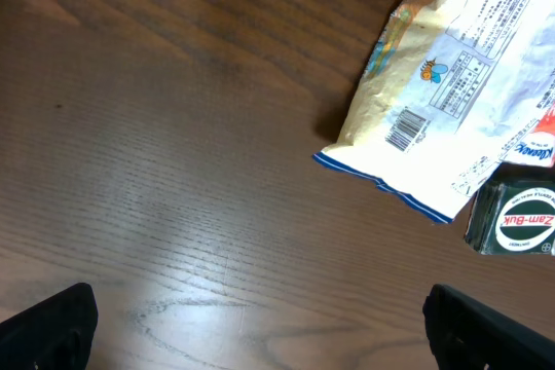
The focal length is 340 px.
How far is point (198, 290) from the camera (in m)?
0.283
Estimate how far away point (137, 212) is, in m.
0.256
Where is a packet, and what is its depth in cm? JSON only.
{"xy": [475, 61], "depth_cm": 20.5}
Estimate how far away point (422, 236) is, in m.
0.288
